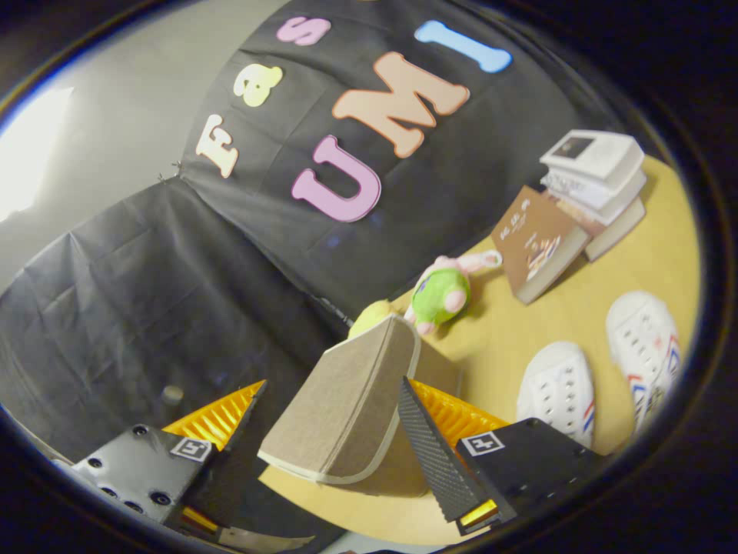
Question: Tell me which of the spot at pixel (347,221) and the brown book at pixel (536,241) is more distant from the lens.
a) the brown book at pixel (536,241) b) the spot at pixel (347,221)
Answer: b

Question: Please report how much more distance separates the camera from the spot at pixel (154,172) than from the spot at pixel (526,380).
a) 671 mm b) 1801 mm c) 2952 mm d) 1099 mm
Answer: a

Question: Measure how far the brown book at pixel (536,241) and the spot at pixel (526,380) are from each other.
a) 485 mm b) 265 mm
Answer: b

